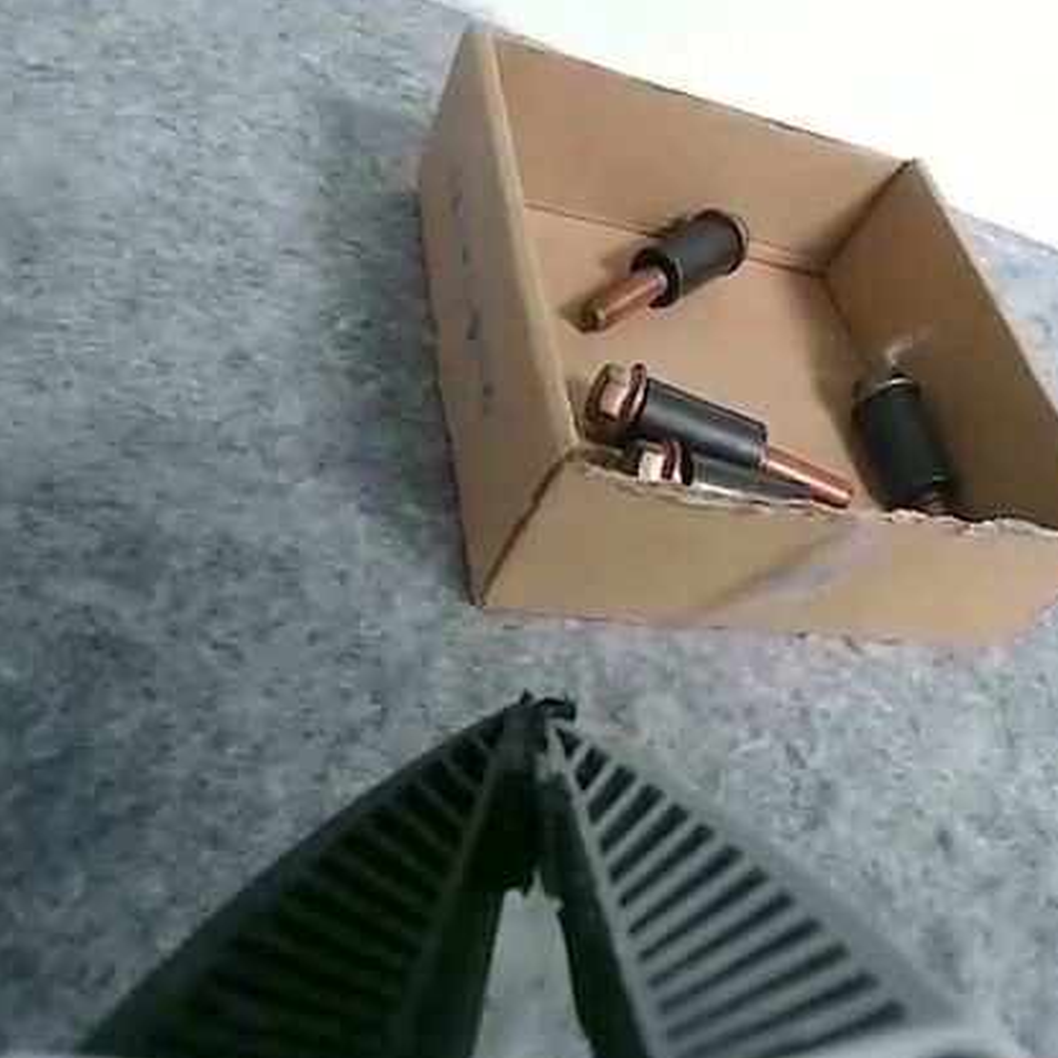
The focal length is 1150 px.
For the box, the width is 15.4 centimetres.
